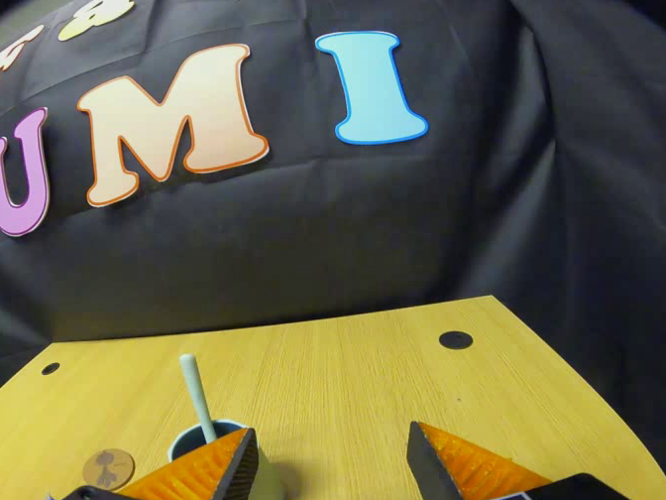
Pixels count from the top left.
Looking at this photo, what's the depth of the spot at (x=166, y=231) in m? -> Approximately 0.538 m.
How far back from the lens is the spot at (x=372, y=328) in m? -> About 0.531 m.
Which object lies further away from the lens, the spot at (x=441, y=356) or the spot at (x=496, y=216)? -> The spot at (x=496, y=216) is farther.
